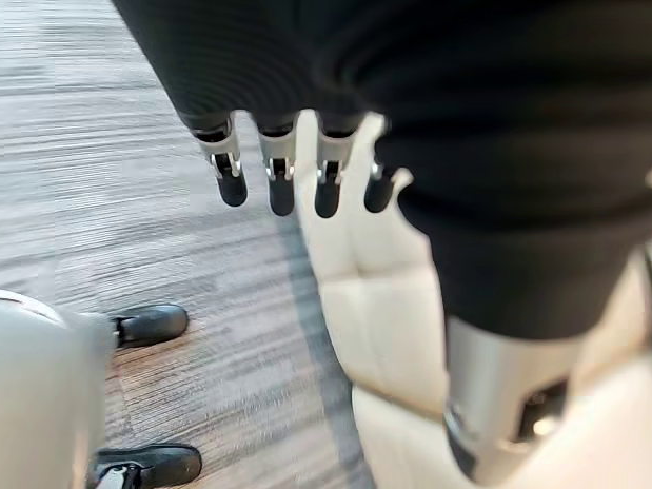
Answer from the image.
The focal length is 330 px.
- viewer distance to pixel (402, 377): 44.6 centimeters
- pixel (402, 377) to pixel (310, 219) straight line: 32.6 centimeters
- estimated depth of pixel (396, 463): 52.5 centimeters
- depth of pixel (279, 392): 62.0 centimeters
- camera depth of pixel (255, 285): 64.0 centimeters
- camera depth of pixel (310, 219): 63.1 centimeters
